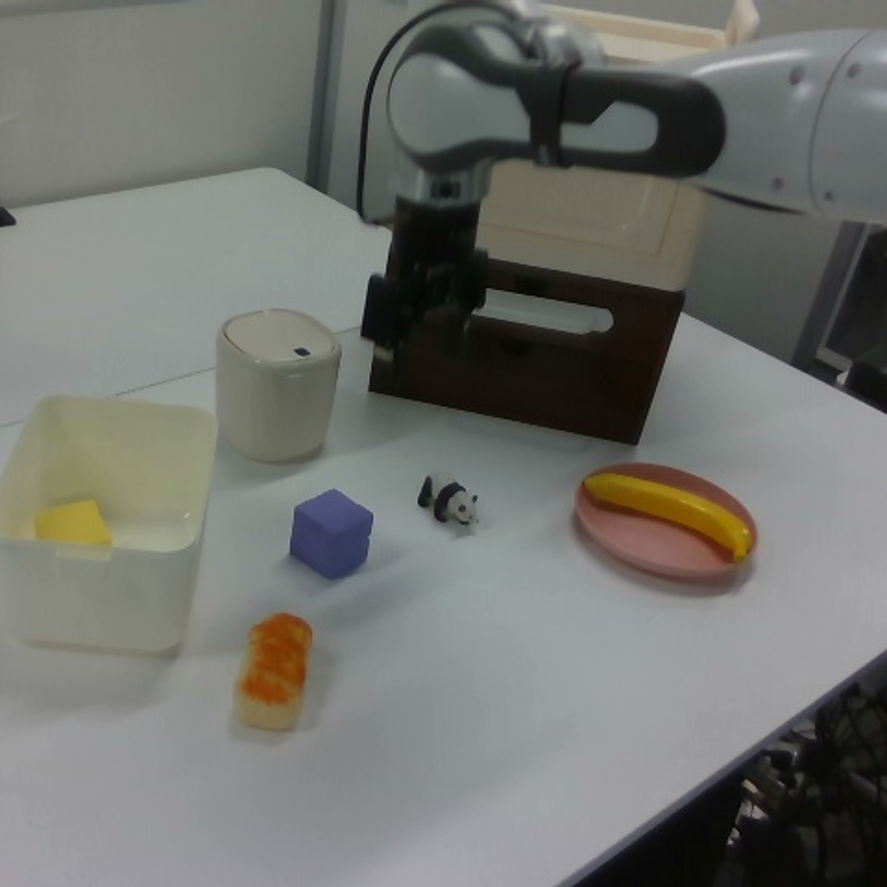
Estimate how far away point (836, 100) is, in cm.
64.5
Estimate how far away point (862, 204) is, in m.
0.660
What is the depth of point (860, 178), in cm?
64.6
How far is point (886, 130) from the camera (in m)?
0.626
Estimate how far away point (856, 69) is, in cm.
64.3
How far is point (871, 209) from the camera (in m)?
0.660
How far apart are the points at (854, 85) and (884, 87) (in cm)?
1.6
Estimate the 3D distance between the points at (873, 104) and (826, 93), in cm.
2.8
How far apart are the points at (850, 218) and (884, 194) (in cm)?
4.0
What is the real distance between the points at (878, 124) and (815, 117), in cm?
3.6
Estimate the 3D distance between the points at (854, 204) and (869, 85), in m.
0.067
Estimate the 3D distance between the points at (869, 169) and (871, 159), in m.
0.005
